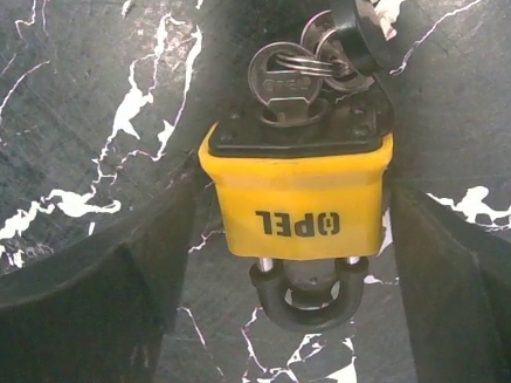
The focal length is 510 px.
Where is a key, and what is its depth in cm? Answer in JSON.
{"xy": [284, 88], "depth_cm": 13.1}
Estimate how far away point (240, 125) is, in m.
0.13
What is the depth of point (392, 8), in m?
0.14
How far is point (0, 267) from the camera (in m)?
0.17
